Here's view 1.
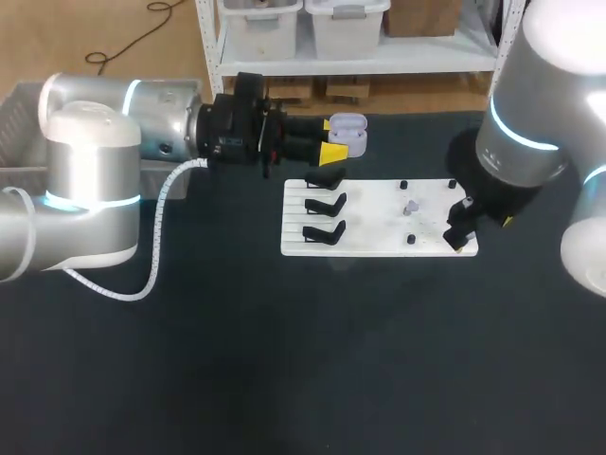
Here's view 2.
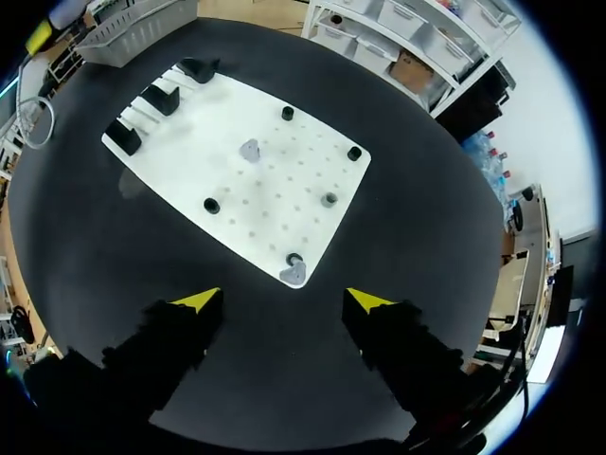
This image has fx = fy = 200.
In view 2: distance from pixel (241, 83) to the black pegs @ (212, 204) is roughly 6.3 inches
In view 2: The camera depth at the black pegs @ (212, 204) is 6.0 inches.
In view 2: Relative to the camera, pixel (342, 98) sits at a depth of 8.7 inches.
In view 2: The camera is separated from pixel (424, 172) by 8.6 inches.
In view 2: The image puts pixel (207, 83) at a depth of 7.4 inches.
